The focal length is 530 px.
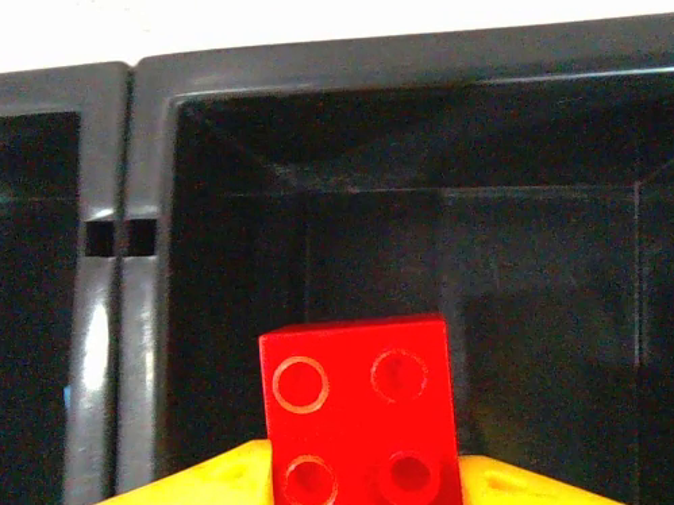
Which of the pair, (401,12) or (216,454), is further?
(401,12)

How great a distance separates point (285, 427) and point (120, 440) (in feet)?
0.109

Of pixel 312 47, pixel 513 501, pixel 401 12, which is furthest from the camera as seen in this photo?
pixel 401 12

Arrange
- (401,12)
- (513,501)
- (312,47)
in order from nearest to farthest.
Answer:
(513,501), (312,47), (401,12)

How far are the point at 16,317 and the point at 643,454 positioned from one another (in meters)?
0.211

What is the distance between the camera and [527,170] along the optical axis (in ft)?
0.453

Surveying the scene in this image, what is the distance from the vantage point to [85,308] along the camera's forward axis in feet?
0.334

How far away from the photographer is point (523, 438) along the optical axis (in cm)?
14.9

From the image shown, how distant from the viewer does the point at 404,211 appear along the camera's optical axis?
16.4 centimetres

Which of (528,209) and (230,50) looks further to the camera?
(528,209)

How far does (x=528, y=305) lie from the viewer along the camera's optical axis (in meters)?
0.152

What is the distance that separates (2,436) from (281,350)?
0.163m

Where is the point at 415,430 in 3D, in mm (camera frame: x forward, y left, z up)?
(83, -13, -28)

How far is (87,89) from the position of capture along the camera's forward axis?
0.349 ft

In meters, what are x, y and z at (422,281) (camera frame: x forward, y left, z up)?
(0.161, -0.026, -0.009)

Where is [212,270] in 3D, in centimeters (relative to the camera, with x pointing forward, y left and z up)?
(11.3, 2.6, -0.4)

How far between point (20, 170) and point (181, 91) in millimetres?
83

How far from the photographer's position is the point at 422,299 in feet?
0.526

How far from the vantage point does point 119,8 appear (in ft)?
0.666

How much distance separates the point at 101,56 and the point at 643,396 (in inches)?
8.43

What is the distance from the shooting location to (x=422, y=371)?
8.3cm

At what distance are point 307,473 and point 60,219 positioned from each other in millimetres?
153

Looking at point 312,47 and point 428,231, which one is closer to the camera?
point 312,47
